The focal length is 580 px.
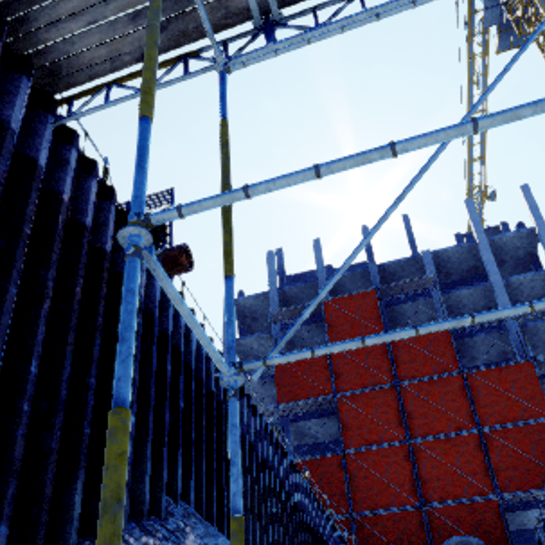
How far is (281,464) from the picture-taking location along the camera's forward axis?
14.9m

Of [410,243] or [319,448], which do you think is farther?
[410,243]

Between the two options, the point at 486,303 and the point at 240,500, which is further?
the point at 486,303

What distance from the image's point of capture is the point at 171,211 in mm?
2954

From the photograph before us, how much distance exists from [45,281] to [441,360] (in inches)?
1333

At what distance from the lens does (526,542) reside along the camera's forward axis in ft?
112

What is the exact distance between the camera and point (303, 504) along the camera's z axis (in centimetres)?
1613

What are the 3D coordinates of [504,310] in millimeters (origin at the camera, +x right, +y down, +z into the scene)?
(1464, 275, 3789)

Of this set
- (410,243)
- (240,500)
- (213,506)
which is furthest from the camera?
(410,243)

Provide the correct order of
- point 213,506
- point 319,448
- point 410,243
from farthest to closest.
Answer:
point 410,243, point 319,448, point 213,506

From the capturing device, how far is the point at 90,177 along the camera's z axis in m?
7.86

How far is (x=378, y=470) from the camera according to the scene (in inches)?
1307

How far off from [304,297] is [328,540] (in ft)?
98.3

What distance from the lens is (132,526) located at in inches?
248

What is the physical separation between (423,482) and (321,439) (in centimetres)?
1071

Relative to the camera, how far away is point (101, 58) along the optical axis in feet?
23.3

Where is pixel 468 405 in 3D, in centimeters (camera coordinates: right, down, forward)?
(1164, 818, 3444)

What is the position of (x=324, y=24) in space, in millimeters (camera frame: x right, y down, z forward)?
(509, -2499, 6582)

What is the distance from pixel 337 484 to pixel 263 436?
22.0 metres

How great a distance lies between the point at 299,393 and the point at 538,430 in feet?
47.0

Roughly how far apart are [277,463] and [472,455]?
21.8m

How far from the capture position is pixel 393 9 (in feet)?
20.7
